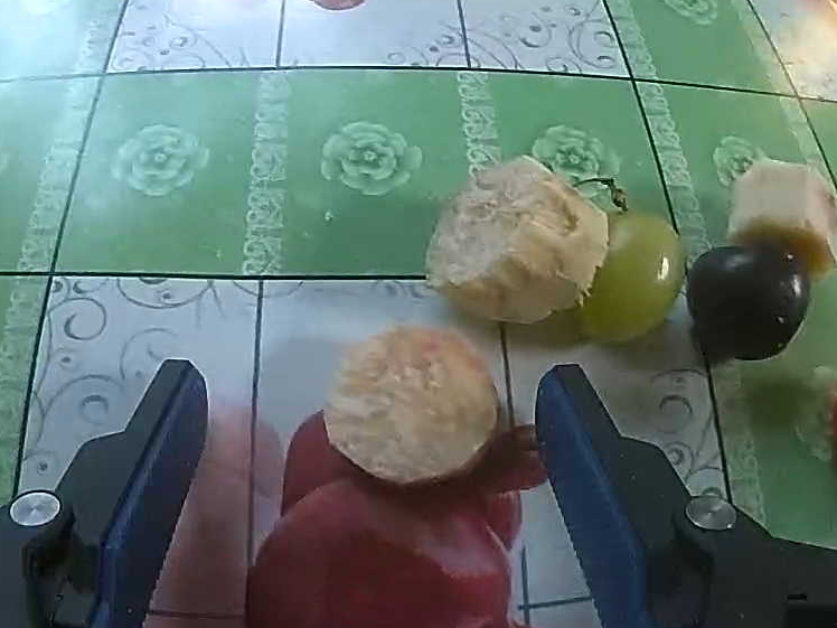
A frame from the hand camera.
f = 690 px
Across, is the cut fruit slice seen at x=412, y=404 bigger than 1.2 cm? Answer yes or no.
=> Yes
